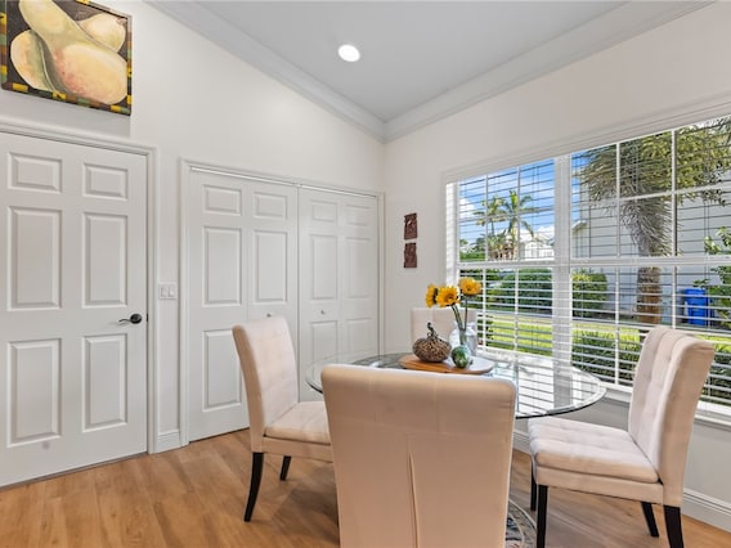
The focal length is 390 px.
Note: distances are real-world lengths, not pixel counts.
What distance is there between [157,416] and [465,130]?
322 cm

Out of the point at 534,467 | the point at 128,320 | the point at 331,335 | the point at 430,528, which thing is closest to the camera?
the point at 430,528

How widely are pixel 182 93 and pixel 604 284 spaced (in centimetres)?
321

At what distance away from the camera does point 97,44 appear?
2.58 meters

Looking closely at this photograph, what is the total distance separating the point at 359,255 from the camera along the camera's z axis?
13.0ft

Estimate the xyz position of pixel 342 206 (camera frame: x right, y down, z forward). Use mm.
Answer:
(-217, -656, 3831)

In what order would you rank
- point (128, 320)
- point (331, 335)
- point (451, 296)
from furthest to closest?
point (331, 335) → point (128, 320) → point (451, 296)

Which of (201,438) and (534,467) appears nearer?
(534,467)

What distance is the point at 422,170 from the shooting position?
369cm

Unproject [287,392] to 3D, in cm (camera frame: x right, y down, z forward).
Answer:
(-44, 67, 223)

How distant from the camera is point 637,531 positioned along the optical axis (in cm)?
189

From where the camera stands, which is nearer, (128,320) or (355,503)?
(355,503)

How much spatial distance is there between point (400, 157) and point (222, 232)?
1.90m

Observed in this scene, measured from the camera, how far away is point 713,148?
2.03m

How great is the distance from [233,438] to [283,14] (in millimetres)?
3181

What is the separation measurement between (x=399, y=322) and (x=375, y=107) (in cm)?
211

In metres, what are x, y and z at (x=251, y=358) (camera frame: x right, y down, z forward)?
(-0.56, 0.42, 1.96)

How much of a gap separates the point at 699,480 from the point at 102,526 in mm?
3007

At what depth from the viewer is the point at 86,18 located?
2.55 m

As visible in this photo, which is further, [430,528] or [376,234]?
[376,234]

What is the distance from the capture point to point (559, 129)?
2633 millimetres

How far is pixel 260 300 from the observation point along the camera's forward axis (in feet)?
10.8

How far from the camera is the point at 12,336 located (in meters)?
2.34
